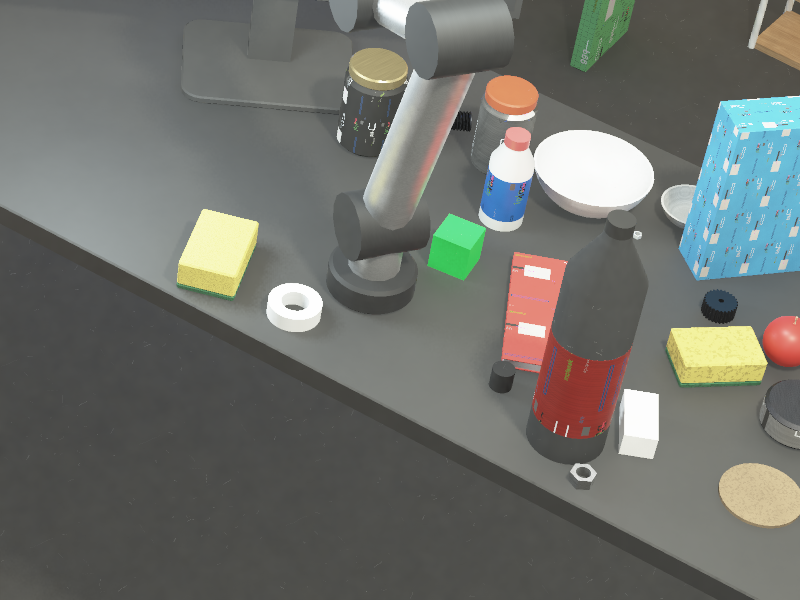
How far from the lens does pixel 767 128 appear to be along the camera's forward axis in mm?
2705

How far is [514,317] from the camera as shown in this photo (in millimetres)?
2724

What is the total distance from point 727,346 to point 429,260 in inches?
14.24

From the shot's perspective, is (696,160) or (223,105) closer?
(223,105)

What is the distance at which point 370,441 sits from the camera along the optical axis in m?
3.653

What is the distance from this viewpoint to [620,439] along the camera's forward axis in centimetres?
260.0

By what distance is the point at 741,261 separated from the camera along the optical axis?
2.839m

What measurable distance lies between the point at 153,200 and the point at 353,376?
362 millimetres

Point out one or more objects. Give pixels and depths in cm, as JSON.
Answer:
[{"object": "cylinder", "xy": [502, 376], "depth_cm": 262.7}, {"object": "jar", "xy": [502, 115], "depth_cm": 287.0}]

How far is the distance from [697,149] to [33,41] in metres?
1.666

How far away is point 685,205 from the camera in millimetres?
2939

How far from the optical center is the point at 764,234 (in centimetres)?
281.9

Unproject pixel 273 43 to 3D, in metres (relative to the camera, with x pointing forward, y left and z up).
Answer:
(3.018, 0.161, 0.326)

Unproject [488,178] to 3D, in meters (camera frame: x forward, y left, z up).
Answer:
(2.828, -0.105, 0.145)

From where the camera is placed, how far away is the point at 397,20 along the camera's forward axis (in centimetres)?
245.1

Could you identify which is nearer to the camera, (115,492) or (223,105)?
(223,105)

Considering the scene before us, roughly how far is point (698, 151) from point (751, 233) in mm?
1541

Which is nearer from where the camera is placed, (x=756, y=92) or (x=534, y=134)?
(x=534, y=134)
